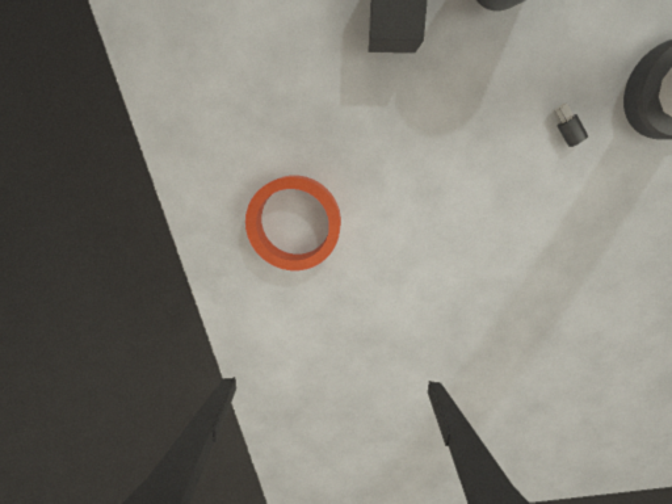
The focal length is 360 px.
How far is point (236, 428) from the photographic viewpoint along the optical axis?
5.114 feet

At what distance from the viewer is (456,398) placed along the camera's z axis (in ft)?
1.484

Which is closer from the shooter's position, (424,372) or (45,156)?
(424,372)

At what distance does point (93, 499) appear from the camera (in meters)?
1.723

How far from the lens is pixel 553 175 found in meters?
0.368

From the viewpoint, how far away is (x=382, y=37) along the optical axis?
0.980 ft

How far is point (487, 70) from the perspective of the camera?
0.343 meters

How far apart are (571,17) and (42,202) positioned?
1.604 meters

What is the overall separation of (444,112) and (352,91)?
0.093m

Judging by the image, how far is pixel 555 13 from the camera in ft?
1.072

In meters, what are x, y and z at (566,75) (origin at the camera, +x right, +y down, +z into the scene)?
(0.219, -0.168, 0.341)

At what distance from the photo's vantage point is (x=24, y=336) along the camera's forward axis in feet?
4.824

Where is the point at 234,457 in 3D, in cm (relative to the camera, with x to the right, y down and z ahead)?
(-45.5, 91.9, 160.7)

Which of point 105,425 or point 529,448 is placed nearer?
point 529,448

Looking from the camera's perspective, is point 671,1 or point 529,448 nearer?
point 671,1

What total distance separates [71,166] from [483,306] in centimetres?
142.6

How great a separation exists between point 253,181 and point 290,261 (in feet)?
0.309

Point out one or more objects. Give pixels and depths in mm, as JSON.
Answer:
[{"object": "box", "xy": [397, 25], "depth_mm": 296}, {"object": "plug", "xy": [570, 125], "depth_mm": 341}]
